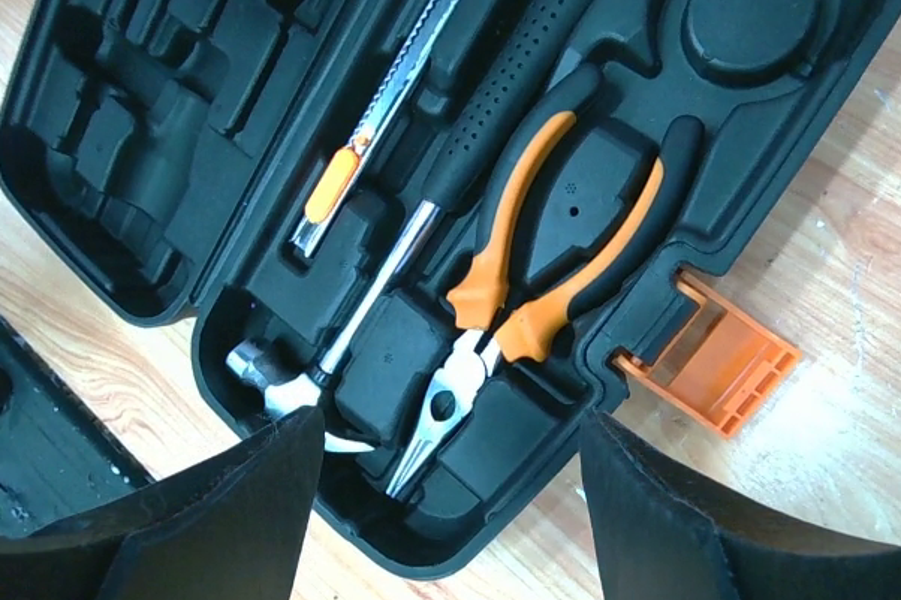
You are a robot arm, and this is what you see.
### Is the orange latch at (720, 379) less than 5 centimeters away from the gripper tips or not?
nope

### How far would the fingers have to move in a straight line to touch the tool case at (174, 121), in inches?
7 inches

